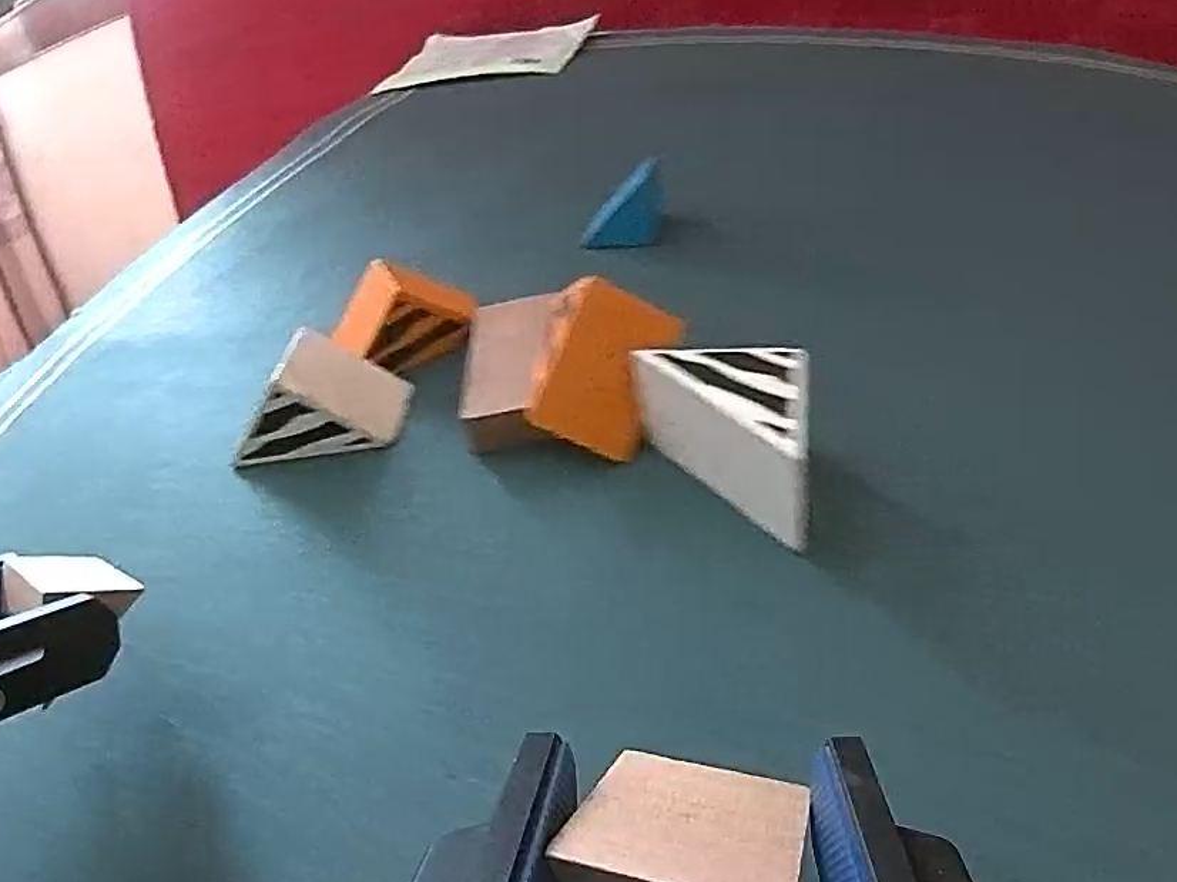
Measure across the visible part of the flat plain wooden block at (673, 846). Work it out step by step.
Physical size ≈ 3.0 cm
Opposite edges: (567, 823), (801, 875)
Size in the image = sqrt((801 - 567)^2 + (875 - 823)^2) = 240 px
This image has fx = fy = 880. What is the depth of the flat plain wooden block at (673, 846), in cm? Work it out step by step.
Distance from the camera = focal length * physical size / size in the image = 880 * 3.0 / 240 = 11.0 cm
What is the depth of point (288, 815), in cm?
16.4
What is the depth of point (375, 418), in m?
0.246
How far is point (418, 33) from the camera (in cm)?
63.6
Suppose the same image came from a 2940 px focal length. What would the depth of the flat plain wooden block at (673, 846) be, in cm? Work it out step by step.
Distance from the camera = focal length * physical size / size in the image = 2940 * 3.0 / 240 = 36.8 cm
